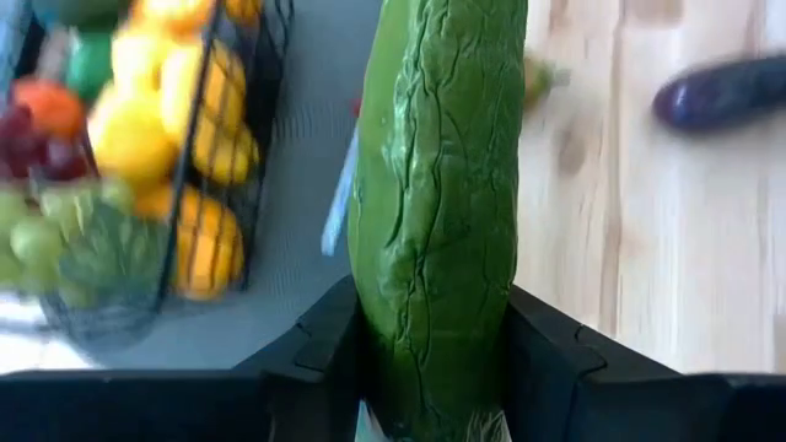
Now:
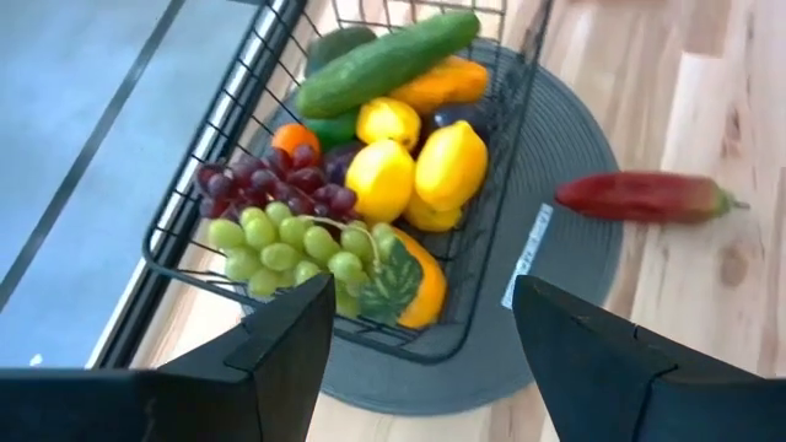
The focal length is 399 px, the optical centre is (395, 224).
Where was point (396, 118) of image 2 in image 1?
[137, 50]
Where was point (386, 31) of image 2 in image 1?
out of view
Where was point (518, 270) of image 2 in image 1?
[336, 206]
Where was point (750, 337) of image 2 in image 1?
[594, 229]
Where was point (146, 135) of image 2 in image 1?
hidden
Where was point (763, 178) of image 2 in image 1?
[595, 43]
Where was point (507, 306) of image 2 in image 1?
[328, 250]
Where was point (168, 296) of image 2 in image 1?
out of view
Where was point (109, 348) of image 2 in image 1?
out of view
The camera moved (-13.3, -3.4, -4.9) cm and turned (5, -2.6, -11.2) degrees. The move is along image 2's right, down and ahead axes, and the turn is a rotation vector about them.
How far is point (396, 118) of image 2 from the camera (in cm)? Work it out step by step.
Match in image 1: (137, 50)
Lens distortion: small
With the camera's turn undone = (137, 50) rotated by (-5, 2.6, 11.2) degrees = (203, 52)
Disparity in x = 203 - 396 = -193 px
Pixels from centre = 203 - 395 = -192 px
Depth = (focal length × move right - pixels from centre × move ahead) / disparity = (399 × (-13.3) - (-192) × (-4.9)) / (-193) = (-5306.7 - 940.8) / (-193) = -6247.5 / (-193) = 32.4 cm
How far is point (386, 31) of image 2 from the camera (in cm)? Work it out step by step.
Match in image 1: out of view, so can't triangulate
Estimated depth ≈ 43.2 cm
